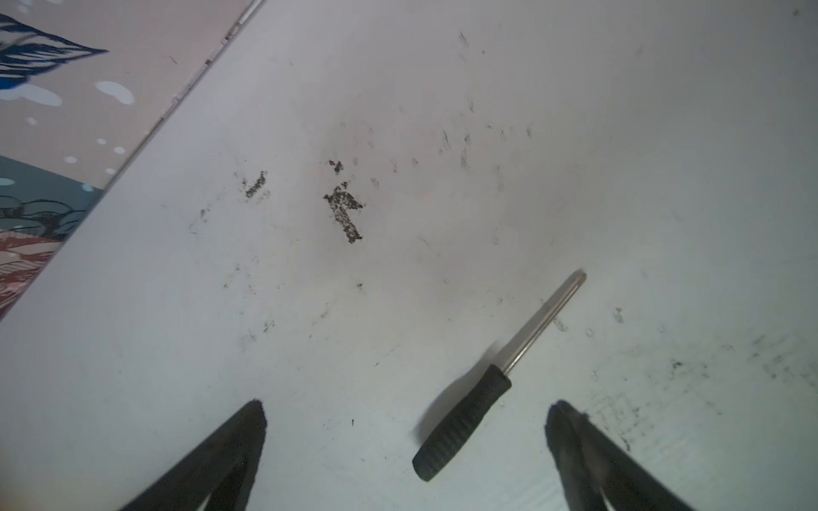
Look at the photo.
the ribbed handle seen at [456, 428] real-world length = 7.6 cm
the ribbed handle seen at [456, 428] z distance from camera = 16.5 cm
